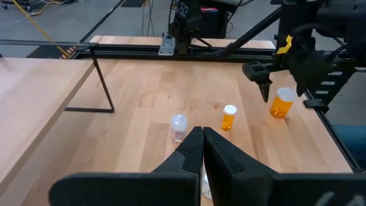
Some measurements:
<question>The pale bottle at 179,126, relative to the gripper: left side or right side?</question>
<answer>Left.</answer>
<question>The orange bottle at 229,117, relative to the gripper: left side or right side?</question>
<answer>Right.</answer>
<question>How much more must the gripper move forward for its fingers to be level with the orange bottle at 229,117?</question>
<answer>About 26.5 cm along the axis.</answer>
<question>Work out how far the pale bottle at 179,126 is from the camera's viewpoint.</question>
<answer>The depth is 37.2 cm.</answer>
